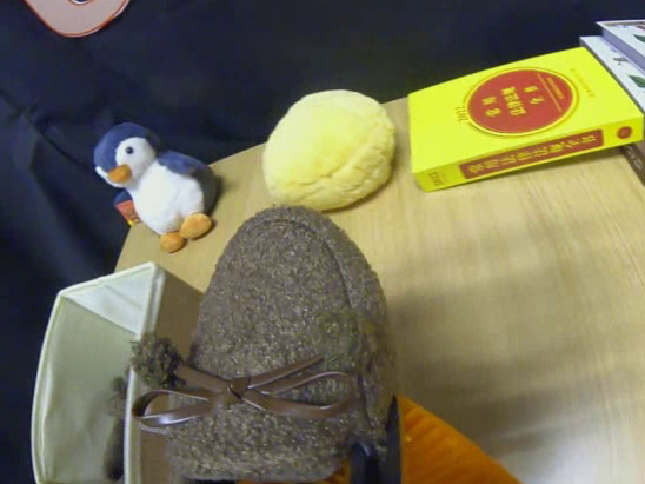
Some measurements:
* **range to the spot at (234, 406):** 114 mm
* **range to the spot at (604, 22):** 352 mm
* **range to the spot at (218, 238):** 559 mm
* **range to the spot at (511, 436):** 244 mm
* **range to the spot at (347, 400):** 110 mm
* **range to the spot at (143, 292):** 337 mm
